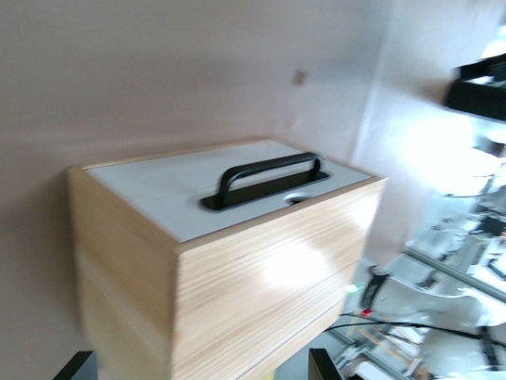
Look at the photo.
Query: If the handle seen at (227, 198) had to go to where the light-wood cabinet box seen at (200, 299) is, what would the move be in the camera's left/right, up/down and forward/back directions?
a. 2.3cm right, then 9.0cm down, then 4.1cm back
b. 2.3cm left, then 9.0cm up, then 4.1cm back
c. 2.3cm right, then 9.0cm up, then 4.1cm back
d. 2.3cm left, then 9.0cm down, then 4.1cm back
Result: d
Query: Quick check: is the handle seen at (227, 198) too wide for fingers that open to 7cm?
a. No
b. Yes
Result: a
